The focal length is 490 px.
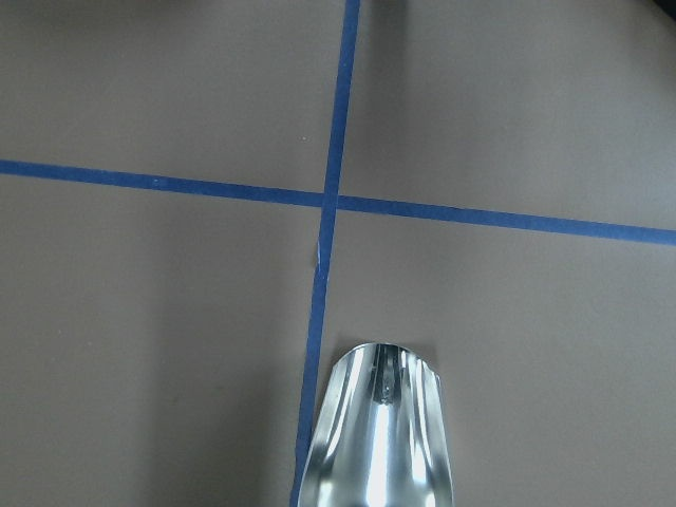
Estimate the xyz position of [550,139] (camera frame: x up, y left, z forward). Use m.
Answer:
(0.077, -0.146, 0.338)

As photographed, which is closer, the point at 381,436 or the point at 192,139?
the point at 381,436

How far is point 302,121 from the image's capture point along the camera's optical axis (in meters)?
0.34

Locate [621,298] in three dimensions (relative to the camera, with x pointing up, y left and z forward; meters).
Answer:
(-0.032, -0.196, 0.338)

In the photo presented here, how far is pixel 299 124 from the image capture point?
341 mm

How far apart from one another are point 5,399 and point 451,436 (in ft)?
1.05

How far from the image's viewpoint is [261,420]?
0.35 meters

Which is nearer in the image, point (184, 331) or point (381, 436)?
point (381, 436)

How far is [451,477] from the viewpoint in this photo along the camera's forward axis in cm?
34.4

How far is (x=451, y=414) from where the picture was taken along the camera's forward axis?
0.34 metres

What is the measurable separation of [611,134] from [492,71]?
0.304ft

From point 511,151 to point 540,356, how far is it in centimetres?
14.4

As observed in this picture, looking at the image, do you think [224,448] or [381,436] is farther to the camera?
[224,448]

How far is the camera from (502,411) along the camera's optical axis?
1.121 feet

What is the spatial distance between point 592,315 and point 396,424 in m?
0.15

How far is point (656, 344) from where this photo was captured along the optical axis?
1.110 feet

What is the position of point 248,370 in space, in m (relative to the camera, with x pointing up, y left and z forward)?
(-0.084, 0.064, 0.345)

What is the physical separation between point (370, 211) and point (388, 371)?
0.11m

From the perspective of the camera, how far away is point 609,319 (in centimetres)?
33.9

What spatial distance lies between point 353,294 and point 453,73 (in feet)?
0.55

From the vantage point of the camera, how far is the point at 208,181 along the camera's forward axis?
1.127ft
